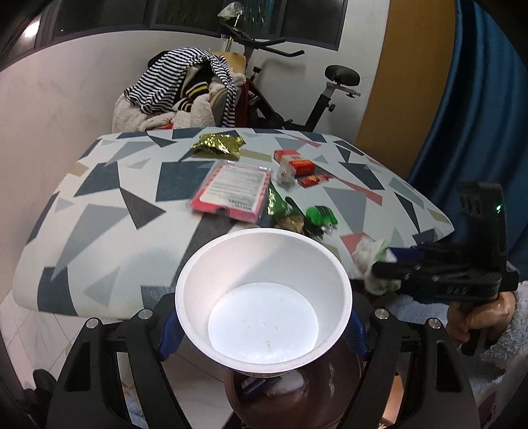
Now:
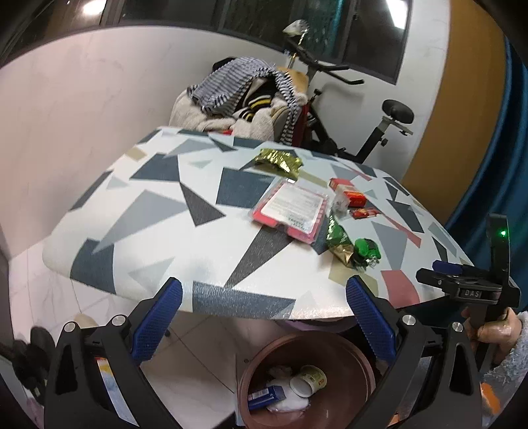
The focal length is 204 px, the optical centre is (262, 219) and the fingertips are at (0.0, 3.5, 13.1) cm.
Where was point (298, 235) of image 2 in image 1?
[241, 216]
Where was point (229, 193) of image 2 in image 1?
[169, 188]
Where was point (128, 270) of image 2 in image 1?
[82, 289]
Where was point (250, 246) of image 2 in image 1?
[193, 237]
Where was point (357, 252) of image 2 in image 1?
[310, 222]
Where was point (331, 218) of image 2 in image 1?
[270, 191]
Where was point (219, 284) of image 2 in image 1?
[166, 284]
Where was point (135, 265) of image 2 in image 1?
[87, 282]
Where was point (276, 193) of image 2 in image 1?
[215, 177]
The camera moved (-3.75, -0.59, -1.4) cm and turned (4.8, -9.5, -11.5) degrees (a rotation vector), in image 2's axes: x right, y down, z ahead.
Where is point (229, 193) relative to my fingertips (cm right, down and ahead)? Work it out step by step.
Match in image 1: (169, 188)
Lens distortion: too large to triangulate
Depth by eye ≈ 37.0 cm
Right of the camera = (x − centre x) × depth / focal length = (229 − 262) × 37.0 / 204 = -6.0 cm
Down from the camera = (y − centre y) × depth / focal length = (193 − 219) × 37.0 / 204 = -4.7 cm
Offset = (right, down, depth) − fingertips = (-6.0, -4.7, 37.0) − (0.0, 3.5, 13.1) = (-6.0, -8.2, 23.9) cm
Would closing now pinch that exact spot? no
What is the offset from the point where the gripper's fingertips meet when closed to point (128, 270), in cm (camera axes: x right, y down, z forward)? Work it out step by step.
Match in image 1: (82, 289)
Lens distortion: too large to triangulate
Depth by eye ≈ 20.4 cm
Right of the camera ≈ -16.4 cm
Down from the camera ≈ 6.2 cm
Offset = (right, down, depth) − fingertips = (-16.4, 6.2, 20.4) − (0.0, 3.5, 13.1) = (-16.4, 2.7, 7.3) cm
Would closing now pinch that exact spot? no
